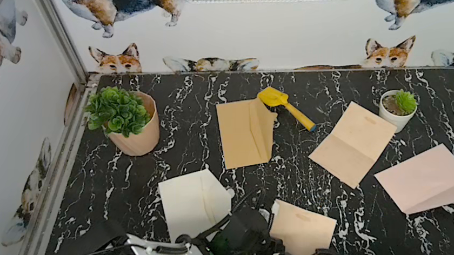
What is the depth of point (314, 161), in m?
1.036
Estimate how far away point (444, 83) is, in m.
1.220
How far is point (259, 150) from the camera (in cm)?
105.6
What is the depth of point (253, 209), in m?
0.802
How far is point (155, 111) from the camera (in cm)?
100.2
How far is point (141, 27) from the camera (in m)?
1.142
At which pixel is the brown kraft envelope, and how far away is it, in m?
(247, 127), 1.105 m
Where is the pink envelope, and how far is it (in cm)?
(435, 178), 101.2 cm
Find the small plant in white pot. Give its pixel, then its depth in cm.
(399, 106), 102.7 cm
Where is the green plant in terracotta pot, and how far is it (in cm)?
(131, 119), 92.9 cm
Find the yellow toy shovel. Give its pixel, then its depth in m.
(274, 98), 1.151 m
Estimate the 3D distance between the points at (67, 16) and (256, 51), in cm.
54.1
